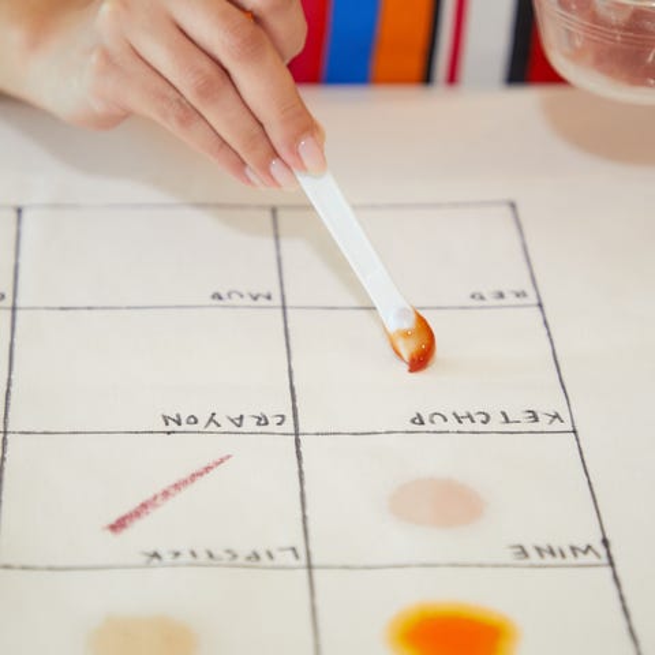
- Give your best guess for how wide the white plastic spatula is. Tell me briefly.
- I'd put it at 1.1 cm.
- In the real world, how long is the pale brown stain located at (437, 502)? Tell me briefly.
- I make the pale brown stain located at (437, 502) about 3.4 cm.
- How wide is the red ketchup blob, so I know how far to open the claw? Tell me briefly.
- My estimate is 1.7 cm.
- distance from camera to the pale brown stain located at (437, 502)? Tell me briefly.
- 69.3 cm or so.
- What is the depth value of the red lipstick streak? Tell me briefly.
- 68.9 cm, roughly.
